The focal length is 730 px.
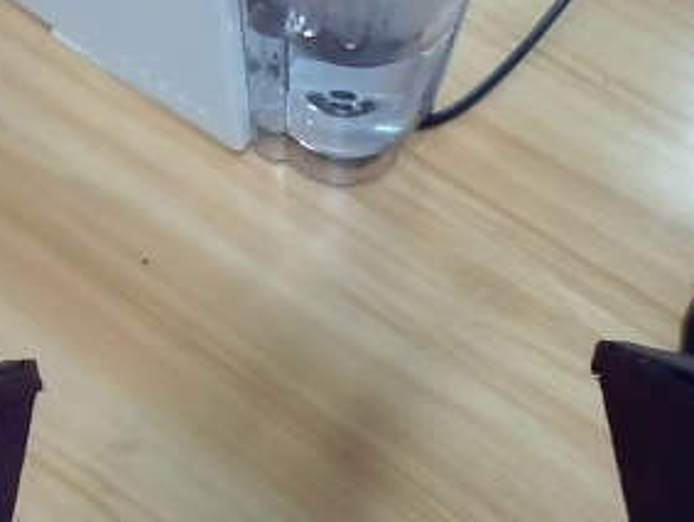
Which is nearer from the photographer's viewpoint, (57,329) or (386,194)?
(57,329)

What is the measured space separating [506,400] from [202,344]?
0.477ft

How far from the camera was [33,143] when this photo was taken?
1.243 ft

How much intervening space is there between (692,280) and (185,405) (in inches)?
10.00

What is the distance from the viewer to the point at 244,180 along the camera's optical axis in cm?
37.9

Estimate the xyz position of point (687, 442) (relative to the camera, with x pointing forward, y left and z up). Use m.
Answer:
(0.096, -0.045, -0.024)

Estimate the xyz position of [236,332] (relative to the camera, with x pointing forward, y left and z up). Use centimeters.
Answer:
(34.4, 5.2, -3.3)

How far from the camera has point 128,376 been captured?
13.02 inches

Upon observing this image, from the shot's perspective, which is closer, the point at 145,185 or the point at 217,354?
the point at 217,354

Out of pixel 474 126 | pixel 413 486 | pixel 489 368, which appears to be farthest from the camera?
pixel 474 126

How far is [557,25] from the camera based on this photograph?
1.415ft

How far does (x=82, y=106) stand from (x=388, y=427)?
22.9 cm

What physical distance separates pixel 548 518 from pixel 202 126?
252 millimetres

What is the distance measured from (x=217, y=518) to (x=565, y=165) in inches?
9.78

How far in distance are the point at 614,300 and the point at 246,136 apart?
0.197 meters

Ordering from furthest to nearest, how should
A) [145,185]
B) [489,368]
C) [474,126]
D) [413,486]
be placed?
[474,126]
[145,185]
[489,368]
[413,486]

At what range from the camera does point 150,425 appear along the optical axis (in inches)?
12.65

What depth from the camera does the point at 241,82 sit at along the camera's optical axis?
340 mm

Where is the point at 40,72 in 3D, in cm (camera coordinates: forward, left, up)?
(39.7, 16.1, 9.8)

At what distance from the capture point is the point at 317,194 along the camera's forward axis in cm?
37.9

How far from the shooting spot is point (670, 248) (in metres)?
0.380

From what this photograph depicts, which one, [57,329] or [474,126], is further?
[474,126]

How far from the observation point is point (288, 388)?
0.334 metres
